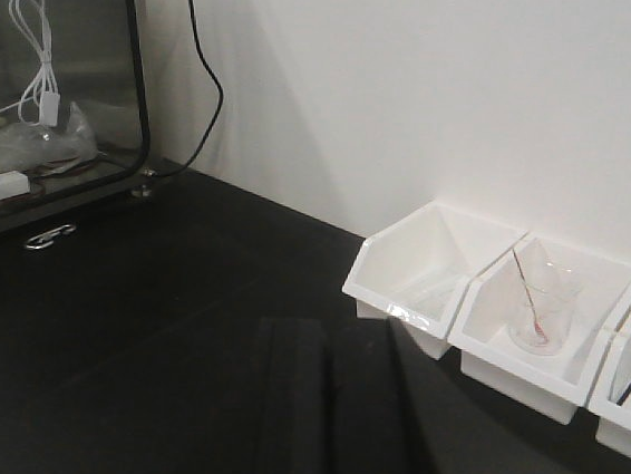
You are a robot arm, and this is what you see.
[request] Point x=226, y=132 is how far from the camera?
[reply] Roughly 1.142 metres.
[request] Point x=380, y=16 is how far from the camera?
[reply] Roughly 0.824 metres.
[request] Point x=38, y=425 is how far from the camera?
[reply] Roughly 0.603 metres.
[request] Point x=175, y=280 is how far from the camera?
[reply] Roughly 0.861 metres.
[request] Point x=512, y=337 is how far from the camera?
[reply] Roughly 0.741 metres.
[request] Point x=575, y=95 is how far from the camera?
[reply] Roughly 0.683 metres.
